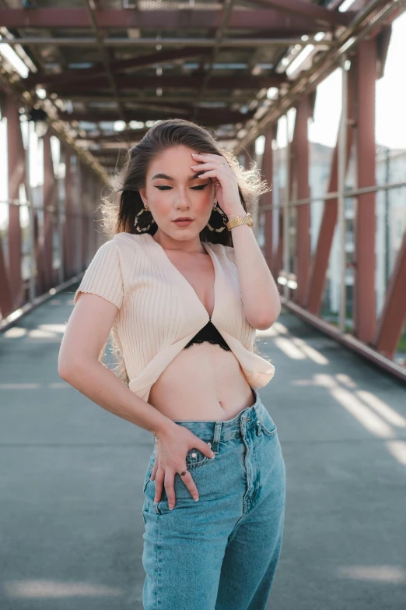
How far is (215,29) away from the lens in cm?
812

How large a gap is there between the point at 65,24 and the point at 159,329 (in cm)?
712

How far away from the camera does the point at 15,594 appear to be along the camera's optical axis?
8.57 feet

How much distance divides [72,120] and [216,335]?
516 inches

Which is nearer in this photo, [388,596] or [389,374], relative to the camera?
[388,596]

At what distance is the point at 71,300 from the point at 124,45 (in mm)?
7007

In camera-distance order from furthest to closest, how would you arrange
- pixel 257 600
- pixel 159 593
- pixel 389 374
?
pixel 389 374
pixel 257 600
pixel 159 593

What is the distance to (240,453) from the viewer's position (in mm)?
1513

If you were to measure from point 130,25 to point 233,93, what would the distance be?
5393 mm

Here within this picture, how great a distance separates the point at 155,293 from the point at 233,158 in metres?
0.50

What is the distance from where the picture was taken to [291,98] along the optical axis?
11438 millimetres

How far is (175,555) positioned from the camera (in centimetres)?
142

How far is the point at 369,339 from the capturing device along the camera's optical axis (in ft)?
25.2

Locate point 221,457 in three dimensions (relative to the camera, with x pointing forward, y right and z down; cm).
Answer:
(148, 4, 33)

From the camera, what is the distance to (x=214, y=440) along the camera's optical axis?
4.86 feet

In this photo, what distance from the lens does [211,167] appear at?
59.9 inches

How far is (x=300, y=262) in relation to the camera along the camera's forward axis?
1179 cm

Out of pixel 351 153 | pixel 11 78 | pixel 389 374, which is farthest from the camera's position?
pixel 11 78

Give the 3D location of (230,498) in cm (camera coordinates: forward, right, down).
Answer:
(148, 6, 42)

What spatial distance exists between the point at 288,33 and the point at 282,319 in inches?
168

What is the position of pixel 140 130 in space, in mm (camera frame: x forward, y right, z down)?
(15945, -1457, -4054)

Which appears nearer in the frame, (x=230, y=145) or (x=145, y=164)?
(x=145, y=164)

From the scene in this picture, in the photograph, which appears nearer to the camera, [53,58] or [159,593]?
[159,593]
